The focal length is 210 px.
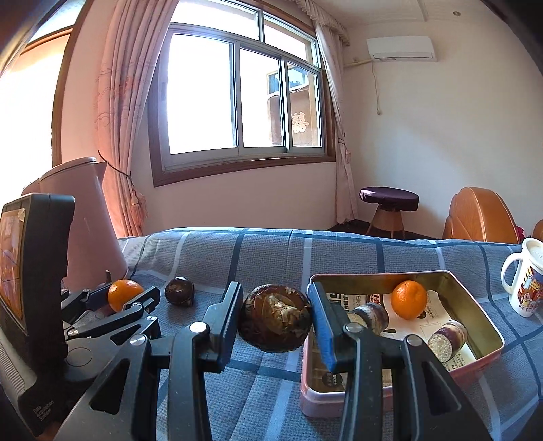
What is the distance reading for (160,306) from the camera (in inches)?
9.77

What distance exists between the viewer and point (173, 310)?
0.244 metres

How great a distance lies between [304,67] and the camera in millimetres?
1570

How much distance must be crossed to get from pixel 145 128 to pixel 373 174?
229.8 centimetres

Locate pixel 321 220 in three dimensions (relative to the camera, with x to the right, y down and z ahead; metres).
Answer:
(0.503, -0.137, 2.172)

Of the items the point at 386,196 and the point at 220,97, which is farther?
the point at 386,196

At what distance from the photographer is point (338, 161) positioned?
2144 mm

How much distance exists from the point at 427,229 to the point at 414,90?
1599mm

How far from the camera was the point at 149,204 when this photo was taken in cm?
93.9

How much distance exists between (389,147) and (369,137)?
26.4 cm

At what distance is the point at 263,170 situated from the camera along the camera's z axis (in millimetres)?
1471

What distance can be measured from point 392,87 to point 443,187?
1255 millimetres

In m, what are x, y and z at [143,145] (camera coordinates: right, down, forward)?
(-0.653, -0.442, 0.830)

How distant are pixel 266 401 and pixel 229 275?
0.614 ft

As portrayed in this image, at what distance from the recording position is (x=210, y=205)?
1.225 m

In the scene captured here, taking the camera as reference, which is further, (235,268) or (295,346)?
(235,268)

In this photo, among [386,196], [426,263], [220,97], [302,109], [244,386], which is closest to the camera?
[244,386]

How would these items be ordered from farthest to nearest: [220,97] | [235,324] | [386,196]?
[386,196]
[220,97]
[235,324]

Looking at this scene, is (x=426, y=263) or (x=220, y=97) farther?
(x=220, y=97)

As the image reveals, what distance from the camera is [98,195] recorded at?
247 millimetres

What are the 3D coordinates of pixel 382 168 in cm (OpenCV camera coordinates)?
(126.0, -75.3, 210.4)

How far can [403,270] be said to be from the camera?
0.247 metres

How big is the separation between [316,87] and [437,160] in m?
1.538
